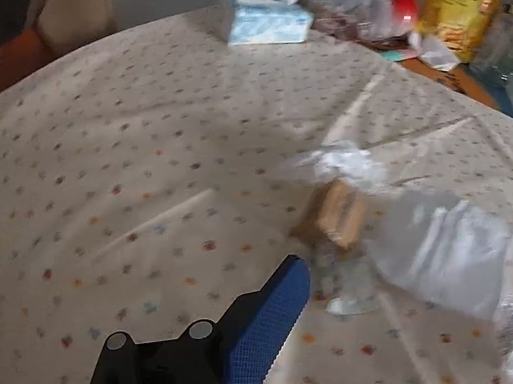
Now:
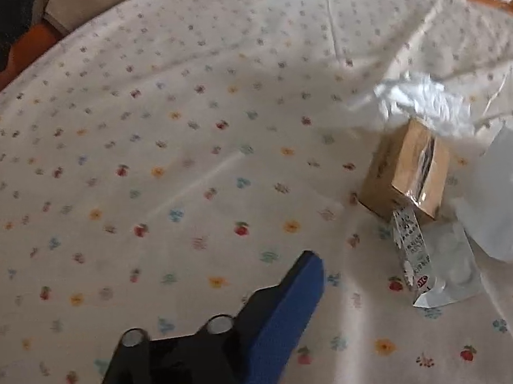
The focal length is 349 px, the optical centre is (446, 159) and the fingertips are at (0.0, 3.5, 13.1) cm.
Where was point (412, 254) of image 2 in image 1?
[329, 274]
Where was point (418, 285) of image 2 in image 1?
[331, 296]
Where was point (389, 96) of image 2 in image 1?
[322, 159]
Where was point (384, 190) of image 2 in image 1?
[311, 228]
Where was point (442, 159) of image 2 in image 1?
[359, 210]
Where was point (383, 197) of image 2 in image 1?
[310, 233]
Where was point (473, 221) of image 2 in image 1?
[378, 256]
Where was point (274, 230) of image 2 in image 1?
[233, 249]
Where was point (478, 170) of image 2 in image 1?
[385, 219]
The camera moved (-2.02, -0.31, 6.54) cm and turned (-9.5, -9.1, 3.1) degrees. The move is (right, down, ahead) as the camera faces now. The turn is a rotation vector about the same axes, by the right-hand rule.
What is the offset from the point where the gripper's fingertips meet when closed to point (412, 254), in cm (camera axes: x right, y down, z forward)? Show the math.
Match in image 1: (329, 274)
Lens distortion: too large to triangulate
Depth by eye ≈ 14.5 cm
Right of the camera = (x − centre x) × depth / focal length = (412 − 446) × 14.5 / 349 = -1.4 cm
Down from the camera = (y − centre y) × depth / focal length = (254 − 159) × 14.5 / 349 = 3.9 cm
Offset = (right, down, depth) − fingertips = (-1.4, 3.9, 14.5) − (0.0, 3.5, 13.1) = (-1.4, 0.4, 1.4) cm
Would closing now pinch that exact spot? maybe
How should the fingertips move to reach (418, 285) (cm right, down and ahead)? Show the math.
Match in image 1: (331, 296)
Lens distortion: too large to triangulate
Depth by eye ≈ 14.2 cm
Right of the camera ≈ -1.2 cm
Down from the camera ≈ 5.4 cm
Offset = (right, down, depth) − fingertips = (-1.2, 5.4, 14.2) − (0.0, 3.5, 13.1) = (-1.2, 1.9, 1.1) cm
Would closing now pinch that exact spot? no
